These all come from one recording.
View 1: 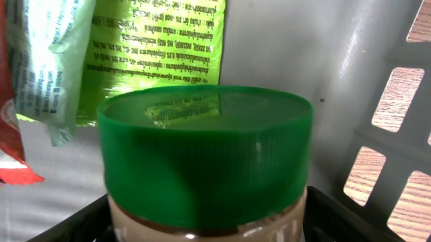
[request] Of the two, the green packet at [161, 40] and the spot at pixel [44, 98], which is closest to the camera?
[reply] the spot at pixel [44, 98]
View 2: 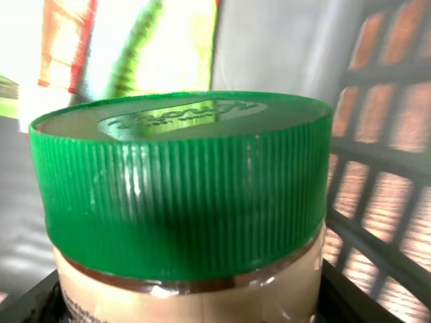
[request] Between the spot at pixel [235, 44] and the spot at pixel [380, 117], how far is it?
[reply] 3.5 inches
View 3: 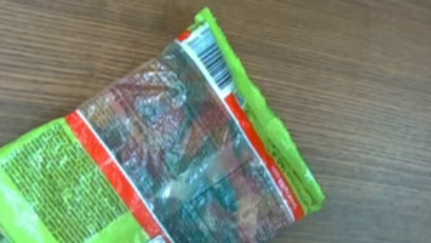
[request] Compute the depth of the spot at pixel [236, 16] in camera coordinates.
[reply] 11.1 inches
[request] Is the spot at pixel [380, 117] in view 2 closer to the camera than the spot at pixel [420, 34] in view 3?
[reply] yep
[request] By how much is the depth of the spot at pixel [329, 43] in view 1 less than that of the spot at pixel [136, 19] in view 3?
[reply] 6.4 inches
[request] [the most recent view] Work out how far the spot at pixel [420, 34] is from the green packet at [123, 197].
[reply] 9.2 inches
